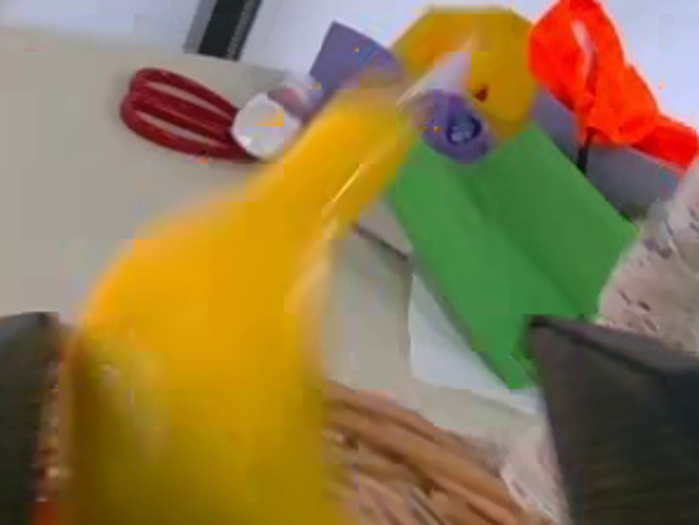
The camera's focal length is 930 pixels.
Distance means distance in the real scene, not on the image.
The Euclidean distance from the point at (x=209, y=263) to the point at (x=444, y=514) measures 13 cm.
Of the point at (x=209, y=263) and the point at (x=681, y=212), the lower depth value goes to the point at (x=209, y=263).
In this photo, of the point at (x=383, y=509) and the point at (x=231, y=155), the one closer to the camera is the point at (x=383, y=509).
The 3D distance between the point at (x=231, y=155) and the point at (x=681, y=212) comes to 38 cm.
